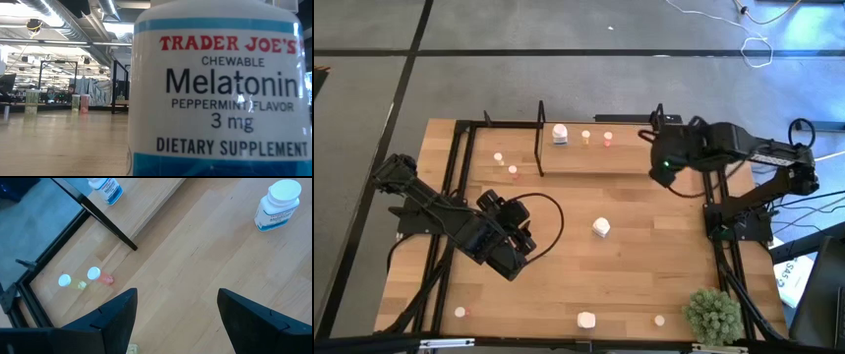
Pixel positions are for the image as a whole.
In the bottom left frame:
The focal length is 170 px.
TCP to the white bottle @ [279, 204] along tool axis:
0.18 m
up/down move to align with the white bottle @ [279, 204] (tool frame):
up: 0.06 m
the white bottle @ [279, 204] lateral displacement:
right: 0.17 m
